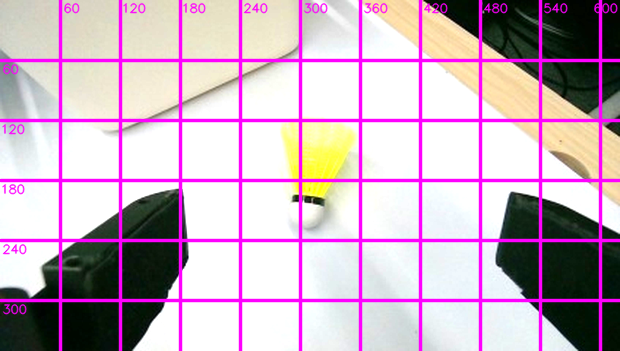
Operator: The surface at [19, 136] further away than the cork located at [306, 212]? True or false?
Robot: true
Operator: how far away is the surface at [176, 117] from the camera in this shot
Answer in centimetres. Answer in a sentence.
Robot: The depth is 31.7 cm.
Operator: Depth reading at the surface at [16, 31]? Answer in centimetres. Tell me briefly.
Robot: Somewhere near 20.0 cm.
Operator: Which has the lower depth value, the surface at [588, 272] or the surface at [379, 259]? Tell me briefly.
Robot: Going with the surface at [588, 272].
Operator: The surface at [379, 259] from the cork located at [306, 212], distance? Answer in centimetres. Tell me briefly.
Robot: Close to 6.7 cm.
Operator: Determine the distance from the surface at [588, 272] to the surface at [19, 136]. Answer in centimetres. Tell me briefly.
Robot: Just about 42.3 cm.
